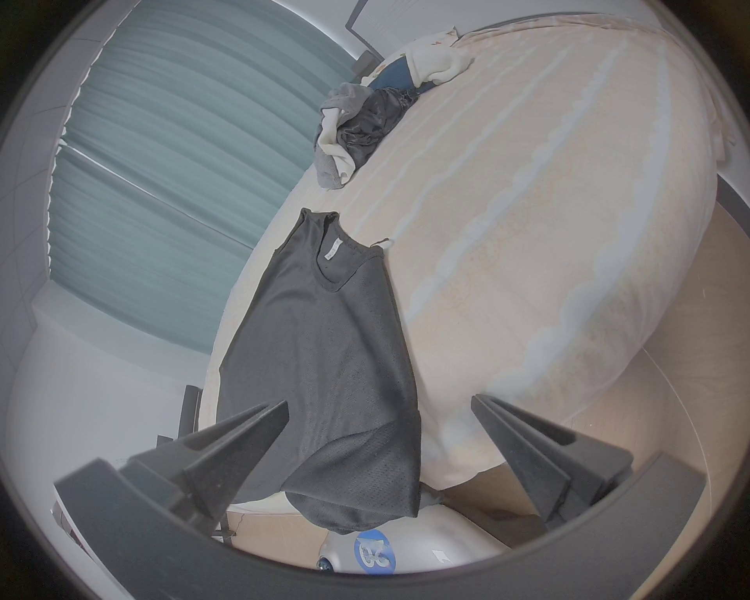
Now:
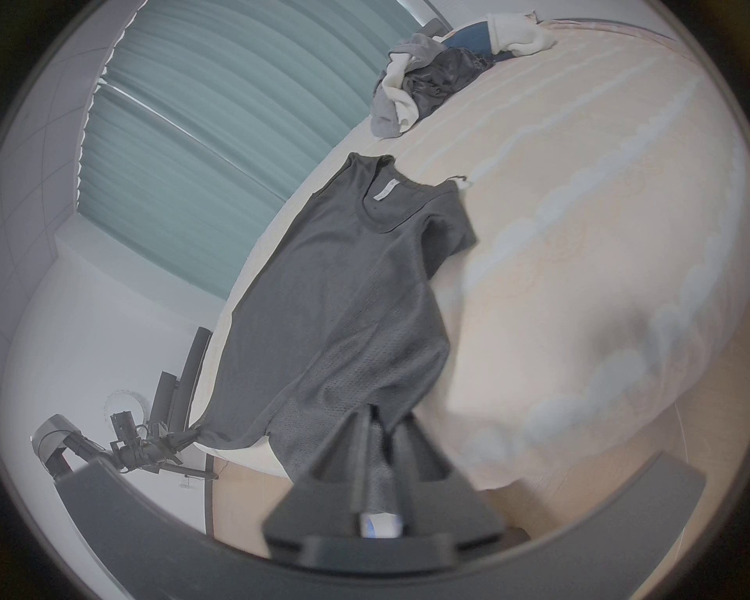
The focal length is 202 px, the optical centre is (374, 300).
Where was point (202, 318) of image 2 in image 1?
[188, 376]
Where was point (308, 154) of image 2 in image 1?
[266, 200]
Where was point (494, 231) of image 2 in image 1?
[408, 289]
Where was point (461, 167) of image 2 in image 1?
[386, 226]
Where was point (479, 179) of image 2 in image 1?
[399, 238]
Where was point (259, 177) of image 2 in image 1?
[224, 229]
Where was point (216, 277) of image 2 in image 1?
[195, 333]
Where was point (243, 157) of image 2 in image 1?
[205, 211]
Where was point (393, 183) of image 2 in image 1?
[338, 242]
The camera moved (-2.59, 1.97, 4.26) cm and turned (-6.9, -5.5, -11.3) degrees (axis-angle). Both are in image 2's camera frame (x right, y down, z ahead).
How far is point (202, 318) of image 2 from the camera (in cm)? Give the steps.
Same point in image 1: (188, 376)
Lens distortion: too large to triangulate
Depth by eye ≈ 192.8 cm
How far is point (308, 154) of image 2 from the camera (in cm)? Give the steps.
Same point in image 1: (266, 200)
Lens distortion: too large to triangulate
Depth by eye ≈ 129.6 cm
